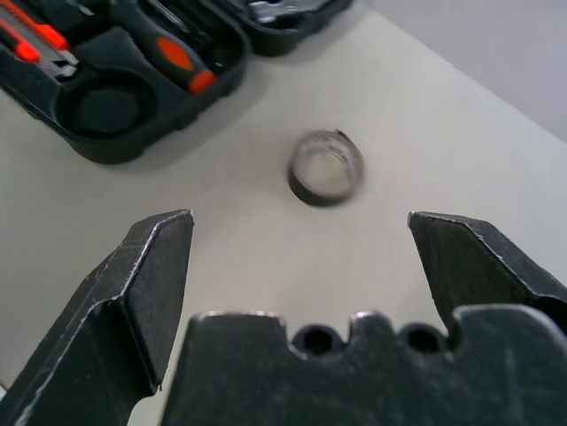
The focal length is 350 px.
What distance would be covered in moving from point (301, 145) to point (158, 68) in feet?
0.348

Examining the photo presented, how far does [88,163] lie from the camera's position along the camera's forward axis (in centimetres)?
21.1

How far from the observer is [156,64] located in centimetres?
22.7

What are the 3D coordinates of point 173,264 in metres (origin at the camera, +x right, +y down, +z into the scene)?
(-0.025, 0.012, 0.083)

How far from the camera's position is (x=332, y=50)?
26.6 cm

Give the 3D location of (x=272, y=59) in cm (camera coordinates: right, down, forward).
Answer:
(-0.6, -11.5, 26.2)

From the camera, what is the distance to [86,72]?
21.9 cm

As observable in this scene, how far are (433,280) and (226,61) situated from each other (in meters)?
0.210

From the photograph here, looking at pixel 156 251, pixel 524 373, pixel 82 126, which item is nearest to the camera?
pixel 524 373

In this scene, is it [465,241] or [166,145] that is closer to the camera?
[465,241]

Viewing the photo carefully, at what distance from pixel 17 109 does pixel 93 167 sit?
2.63 inches

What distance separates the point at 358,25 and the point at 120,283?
0.288 metres

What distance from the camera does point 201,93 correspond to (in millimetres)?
227

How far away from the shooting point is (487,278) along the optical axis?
0.068 m

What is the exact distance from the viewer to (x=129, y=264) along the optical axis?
2.54 inches

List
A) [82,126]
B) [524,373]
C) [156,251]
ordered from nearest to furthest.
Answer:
[524,373] < [156,251] < [82,126]

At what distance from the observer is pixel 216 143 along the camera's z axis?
0.230m

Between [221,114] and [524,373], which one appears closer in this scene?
[524,373]

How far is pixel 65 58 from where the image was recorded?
0.220m

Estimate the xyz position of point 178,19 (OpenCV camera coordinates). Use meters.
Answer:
(-0.071, -0.134, 0.241)

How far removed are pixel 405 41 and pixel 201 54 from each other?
0.532 ft

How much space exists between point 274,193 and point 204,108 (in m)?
0.076
